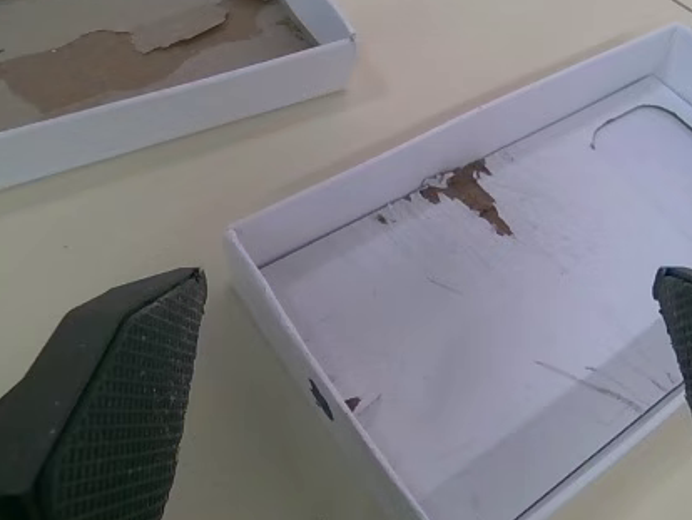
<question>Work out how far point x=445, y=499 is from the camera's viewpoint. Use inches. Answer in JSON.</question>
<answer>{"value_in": 6.4}</answer>
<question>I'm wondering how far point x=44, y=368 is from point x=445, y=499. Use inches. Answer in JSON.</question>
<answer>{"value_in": 4.7}</answer>
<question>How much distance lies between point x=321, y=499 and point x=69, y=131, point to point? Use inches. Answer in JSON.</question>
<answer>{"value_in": 4.9}</answer>
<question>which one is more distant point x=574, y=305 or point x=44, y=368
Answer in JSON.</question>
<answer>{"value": "point x=574, y=305"}</answer>
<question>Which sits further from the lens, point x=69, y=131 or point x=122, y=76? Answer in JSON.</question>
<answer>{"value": "point x=122, y=76"}</answer>
